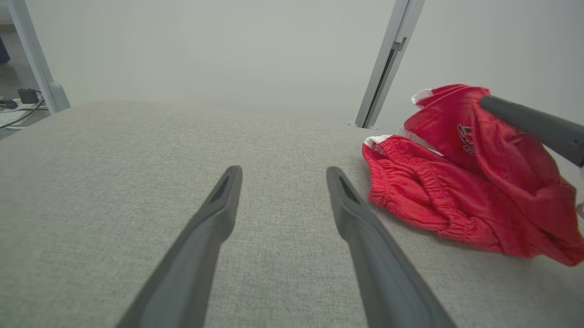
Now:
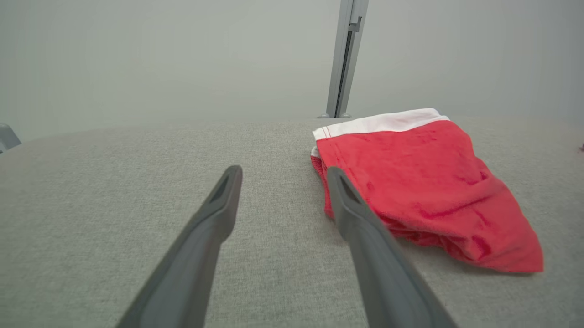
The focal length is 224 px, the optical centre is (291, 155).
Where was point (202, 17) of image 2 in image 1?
[258, 16]
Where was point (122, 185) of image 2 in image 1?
[185, 153]
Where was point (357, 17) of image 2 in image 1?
[402, 37]
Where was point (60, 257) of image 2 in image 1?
[137, 203]
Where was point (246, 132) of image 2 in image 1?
[289, 127]
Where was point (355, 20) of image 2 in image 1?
[399, 39]
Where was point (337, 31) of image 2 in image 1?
[381, 47]
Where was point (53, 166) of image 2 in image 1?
[120, 127]
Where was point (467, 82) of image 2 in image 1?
hidden
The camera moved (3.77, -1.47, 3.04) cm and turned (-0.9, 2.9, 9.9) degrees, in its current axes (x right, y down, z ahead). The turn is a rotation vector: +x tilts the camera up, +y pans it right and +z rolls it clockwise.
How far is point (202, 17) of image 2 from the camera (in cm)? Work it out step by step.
Match in image 1: (258, 16)
Lens distortion: small
Without the rotation = (258, 16) rotated by (0.9, -2.9, -9.9) degrees = (222, 18)
Parallax in x = 222 − 202 = 20 px
Pixels from centre = 222 − 291 = -69 px
Depth = (focal length × move right − pixels from centre × move ahead) ÷ parallax = (224 × 3.77 − (-69) × 3.04) ÷ 20 = (844.48 − (-209.76)) ÷ 20 = 1054.24 ÷ 20 = 52.7 cm
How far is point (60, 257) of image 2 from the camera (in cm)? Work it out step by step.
Match in image 1: (137, 203)
Lens distortion: too large to triangulate
Estimated depth ≈ 16.0 cm
